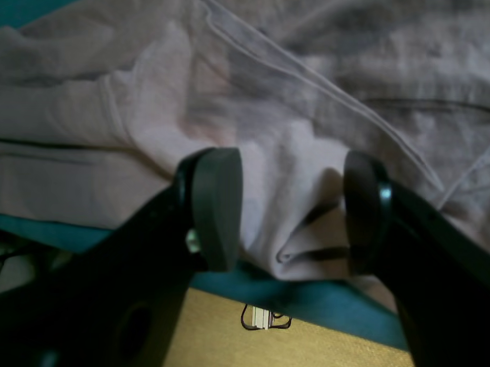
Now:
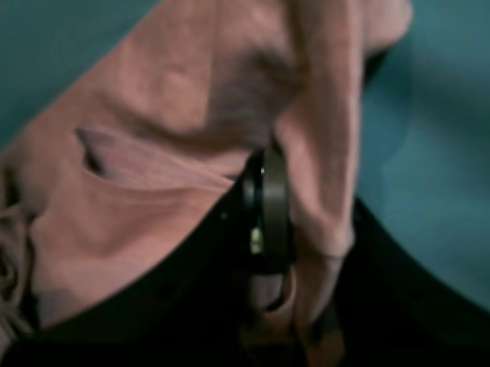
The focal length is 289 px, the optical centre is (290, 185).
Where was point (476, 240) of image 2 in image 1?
out of view
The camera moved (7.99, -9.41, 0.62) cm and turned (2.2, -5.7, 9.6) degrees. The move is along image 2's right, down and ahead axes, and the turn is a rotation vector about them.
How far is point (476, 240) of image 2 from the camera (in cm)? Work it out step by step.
Match in image 1: out of view, so can't triangulate
Estimated depth ≈ 9.5 cm
